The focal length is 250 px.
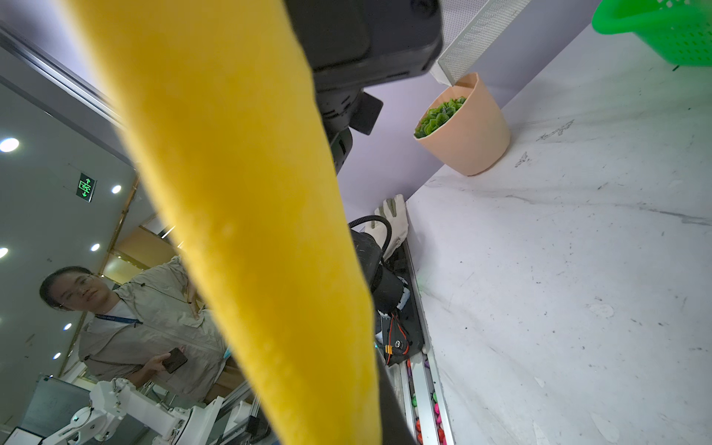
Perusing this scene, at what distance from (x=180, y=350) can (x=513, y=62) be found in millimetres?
1621

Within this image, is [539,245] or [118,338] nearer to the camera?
[539,245]

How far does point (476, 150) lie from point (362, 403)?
455 mm

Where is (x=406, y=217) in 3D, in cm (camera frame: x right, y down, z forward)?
(12.9, 0.4, 58.1)

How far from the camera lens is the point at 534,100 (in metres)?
0.450

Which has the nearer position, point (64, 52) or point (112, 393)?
point (64, 52)

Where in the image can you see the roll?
[250, 211]

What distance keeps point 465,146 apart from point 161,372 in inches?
61.34

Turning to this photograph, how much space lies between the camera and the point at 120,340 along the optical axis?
1149mm

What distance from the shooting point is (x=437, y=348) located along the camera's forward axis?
1.069 feet

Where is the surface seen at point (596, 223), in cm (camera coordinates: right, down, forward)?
(25.5, 0.8, 25.9)

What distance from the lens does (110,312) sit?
1.181m

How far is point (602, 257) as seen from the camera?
238 millimetres

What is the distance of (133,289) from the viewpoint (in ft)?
4.157

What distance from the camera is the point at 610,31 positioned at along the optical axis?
263 millimetres

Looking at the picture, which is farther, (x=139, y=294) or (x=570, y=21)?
(x=139, y=294)

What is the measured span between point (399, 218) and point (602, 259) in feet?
1.221

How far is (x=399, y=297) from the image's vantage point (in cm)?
40.6
